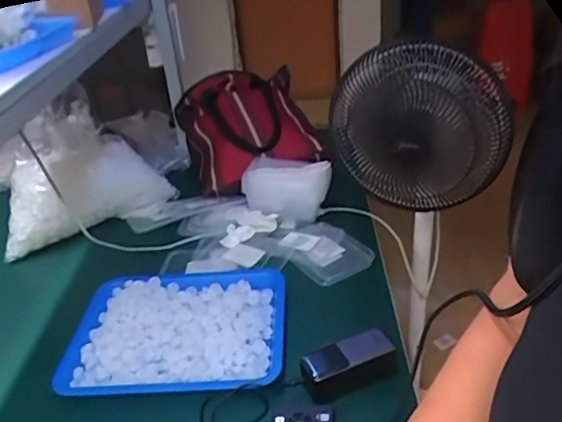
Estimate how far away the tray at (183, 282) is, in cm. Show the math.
Endpoints: (60, 360), (285, 349)
Real size ~ 34.8 cm
Apparent size = sqrt((285 - 60)**2 + (360 - 349)**2) = 225 px
Focal length ~ 540 px
Depth = focal length * real size / apparent size = 540 * 34.8 / 225 = 83.5 cm
